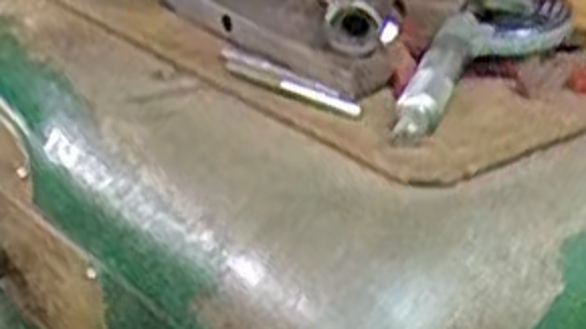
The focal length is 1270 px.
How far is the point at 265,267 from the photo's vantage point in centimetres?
42.1

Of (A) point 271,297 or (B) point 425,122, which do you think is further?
(B) point 425,122

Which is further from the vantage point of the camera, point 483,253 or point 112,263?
point 112,263

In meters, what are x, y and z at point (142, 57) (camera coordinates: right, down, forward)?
(-0.064, -0.046, 0.552)

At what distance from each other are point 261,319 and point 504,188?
0.09 meters

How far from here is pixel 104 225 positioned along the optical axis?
19.40 inches

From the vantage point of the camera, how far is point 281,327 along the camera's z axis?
408 mm

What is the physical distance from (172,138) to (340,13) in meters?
0.09

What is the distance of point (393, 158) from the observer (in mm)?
457

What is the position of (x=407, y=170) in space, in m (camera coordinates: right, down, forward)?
(0.040, 0.002, 0.444)

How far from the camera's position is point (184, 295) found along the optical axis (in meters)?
0.46

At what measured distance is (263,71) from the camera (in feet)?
1.76

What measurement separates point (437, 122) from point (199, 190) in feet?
0.32

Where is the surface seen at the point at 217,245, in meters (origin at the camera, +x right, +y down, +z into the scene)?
(-0.025, 0.027, 0.436)

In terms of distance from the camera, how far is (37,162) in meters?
0.53

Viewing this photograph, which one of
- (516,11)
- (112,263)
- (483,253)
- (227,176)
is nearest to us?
(483,253)

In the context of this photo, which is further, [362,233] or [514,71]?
[514,71]

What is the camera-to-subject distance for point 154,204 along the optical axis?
46.4 centimetres

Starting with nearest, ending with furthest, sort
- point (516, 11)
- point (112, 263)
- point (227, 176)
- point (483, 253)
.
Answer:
point (483, 253) < point (227, 176) < point (112, 263) < point (516, 11)

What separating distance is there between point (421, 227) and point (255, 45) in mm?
190

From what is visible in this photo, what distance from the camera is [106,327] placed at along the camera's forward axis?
52.3cm

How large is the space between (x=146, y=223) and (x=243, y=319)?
65 millimetres
